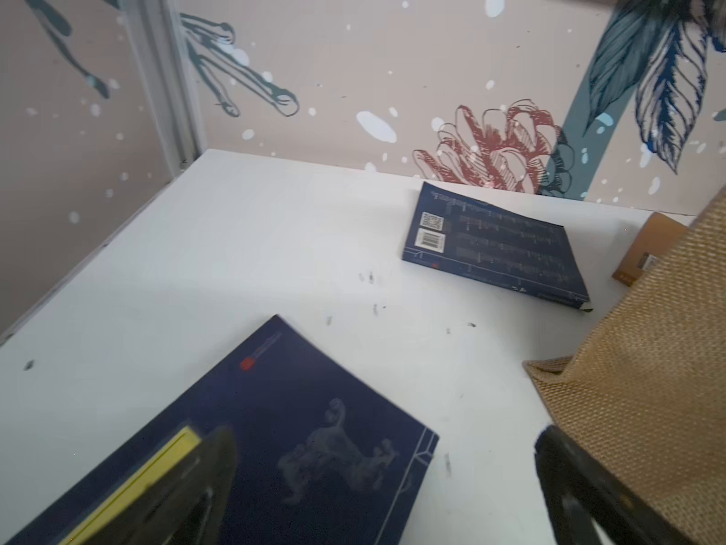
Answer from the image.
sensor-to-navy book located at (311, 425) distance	0.177 metres
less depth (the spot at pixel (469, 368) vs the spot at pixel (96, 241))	the spot at pixel (469, 368)
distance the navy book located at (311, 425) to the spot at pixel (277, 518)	0.041 metres
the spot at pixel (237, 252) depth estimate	0.297 metres
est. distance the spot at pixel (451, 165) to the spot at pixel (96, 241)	0.465 metres
